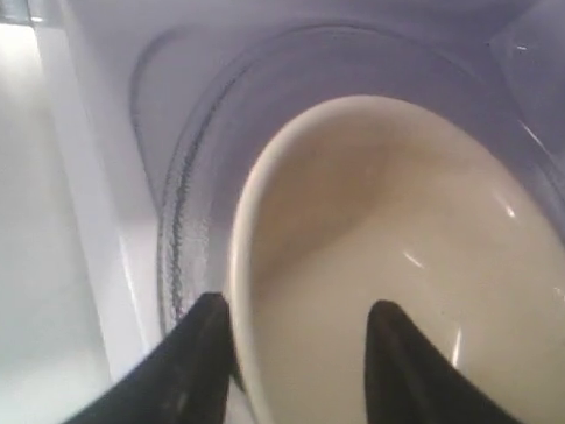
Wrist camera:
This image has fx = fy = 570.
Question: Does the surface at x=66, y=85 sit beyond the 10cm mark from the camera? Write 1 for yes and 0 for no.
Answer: 1

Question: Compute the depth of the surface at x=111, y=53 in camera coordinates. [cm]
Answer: 19.7cm

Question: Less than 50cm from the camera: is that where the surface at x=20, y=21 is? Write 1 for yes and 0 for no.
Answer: 1

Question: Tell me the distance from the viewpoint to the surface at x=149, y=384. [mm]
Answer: 83mm

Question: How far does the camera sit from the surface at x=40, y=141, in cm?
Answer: 22.1cm

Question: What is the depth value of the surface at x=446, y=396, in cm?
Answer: 8.2cm

